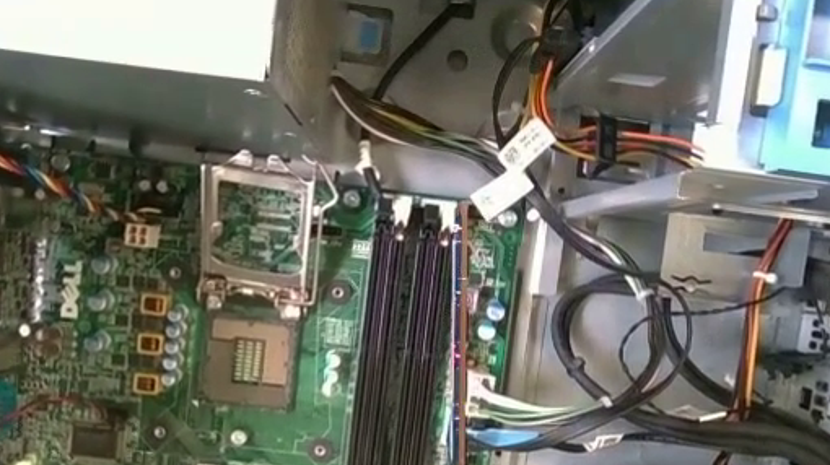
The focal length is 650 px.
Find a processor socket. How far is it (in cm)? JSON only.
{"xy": [253, 363], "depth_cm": 29.8}
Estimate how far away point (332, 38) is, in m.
0.261
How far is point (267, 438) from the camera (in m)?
0.302
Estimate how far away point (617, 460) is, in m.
0.326
